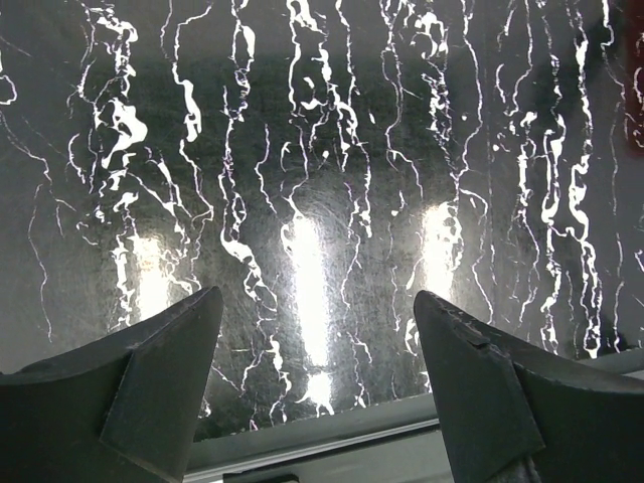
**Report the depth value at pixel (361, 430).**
408 mm

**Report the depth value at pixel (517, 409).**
73 mm

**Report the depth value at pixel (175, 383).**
102 mm

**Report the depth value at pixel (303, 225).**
374 mm

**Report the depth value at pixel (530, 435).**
68 mm

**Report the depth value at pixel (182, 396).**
107 mm

